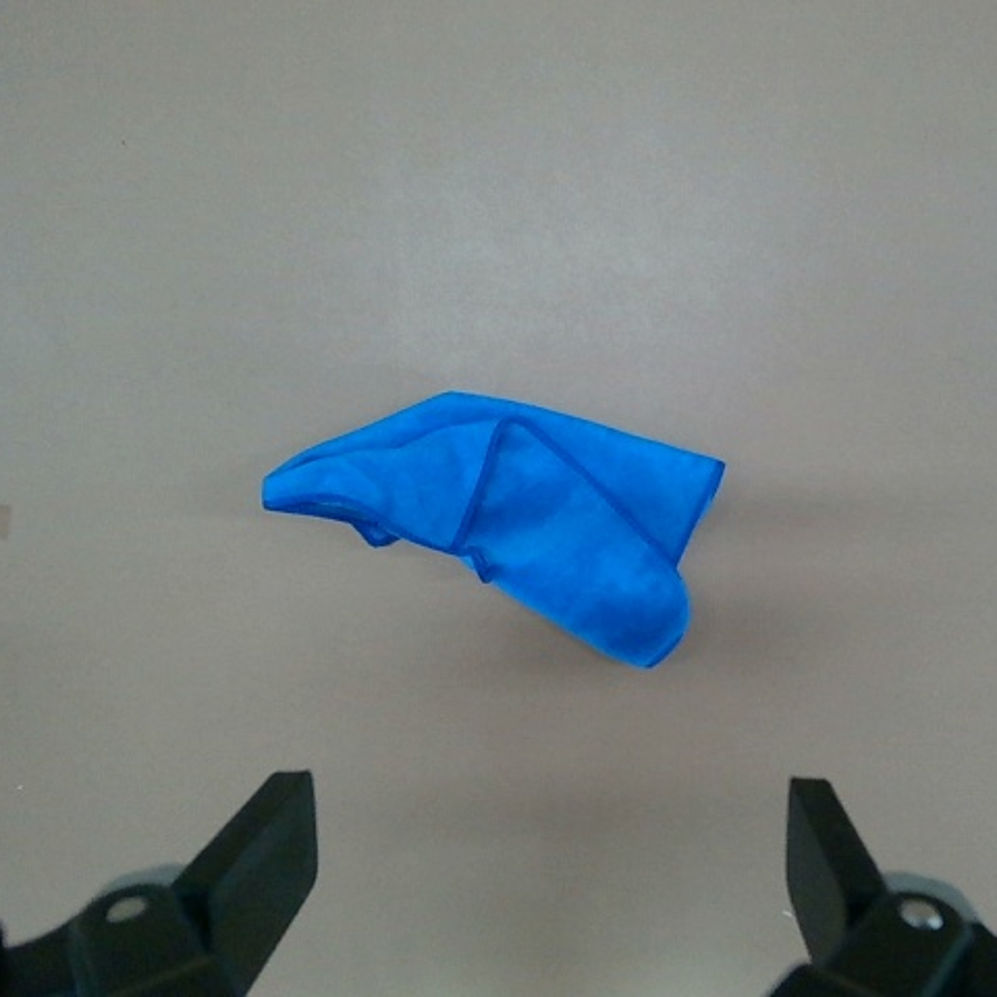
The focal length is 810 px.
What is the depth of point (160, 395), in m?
0.52
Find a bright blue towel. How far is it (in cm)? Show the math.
Position in the image: (572, 514)
Edges: (306, 452), (678, 563)
Size in the image = sqrt((678 - 306)^2 + (563 - 452)^2) = 388 px
True size ≈ 24.6 cm
Depth = focal length * true size / size in the image = 810 * 24.6 / 388 = 51.4 cm
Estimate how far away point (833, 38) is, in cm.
49.2
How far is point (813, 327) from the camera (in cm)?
51.9
